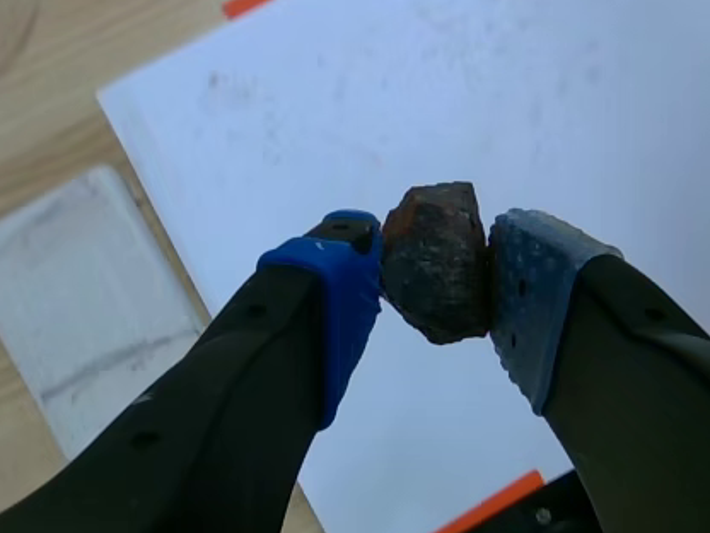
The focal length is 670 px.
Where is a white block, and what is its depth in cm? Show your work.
Pixel: (82, 304)
Endpoints: (8, 354), (168, 263)
Apparent size = √((168 - 8)² + (354 - 263)²) = 184 px
Actual size ≈ 6.2 cm
Distance = focal length × actual size / apparent size = 670 × 6.2 / 184 = 22.6 cm
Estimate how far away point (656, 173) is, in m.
0.26
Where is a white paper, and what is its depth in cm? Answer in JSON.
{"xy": [579, 115], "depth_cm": 25.8}
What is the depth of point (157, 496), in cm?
6.8
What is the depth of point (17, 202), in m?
0.25
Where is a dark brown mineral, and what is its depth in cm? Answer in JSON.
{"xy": [437, 263], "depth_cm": 13.2}
